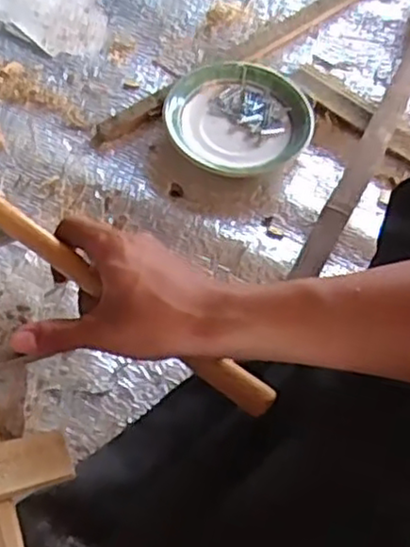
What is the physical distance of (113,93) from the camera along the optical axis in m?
0.674

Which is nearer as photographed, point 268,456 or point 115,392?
point 268,456

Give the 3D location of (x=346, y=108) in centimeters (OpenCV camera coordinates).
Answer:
(13.1, -15.3, 66.8)

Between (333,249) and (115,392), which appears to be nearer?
(115,392)

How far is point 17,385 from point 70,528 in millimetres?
105

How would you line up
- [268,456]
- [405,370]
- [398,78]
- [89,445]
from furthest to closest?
[398,78] → [89,445] → [268,456] → [405,370]

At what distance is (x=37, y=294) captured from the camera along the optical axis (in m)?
0.490

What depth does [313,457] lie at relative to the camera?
42.1cm

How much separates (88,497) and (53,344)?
126 mm

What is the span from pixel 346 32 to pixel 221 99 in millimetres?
158

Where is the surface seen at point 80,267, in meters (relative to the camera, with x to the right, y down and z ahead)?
(-0.081, -0.004, 0.451)

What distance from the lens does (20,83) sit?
671 millimetres

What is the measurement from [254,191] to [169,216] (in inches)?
3.15

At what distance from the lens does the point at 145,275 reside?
16.02 inches

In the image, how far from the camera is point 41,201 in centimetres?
61.1

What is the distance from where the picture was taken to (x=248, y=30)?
28.46 inches

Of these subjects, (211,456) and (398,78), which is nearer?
(211,456)

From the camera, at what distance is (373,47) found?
27.97 inches

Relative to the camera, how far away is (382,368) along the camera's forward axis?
385 millimetres

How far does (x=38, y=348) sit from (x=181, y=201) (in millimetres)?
243

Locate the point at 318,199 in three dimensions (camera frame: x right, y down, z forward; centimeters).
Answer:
(10.1, -6.6, 64.1)

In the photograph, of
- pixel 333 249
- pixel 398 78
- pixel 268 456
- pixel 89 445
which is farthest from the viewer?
pixel 398 78

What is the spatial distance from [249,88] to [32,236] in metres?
0.313
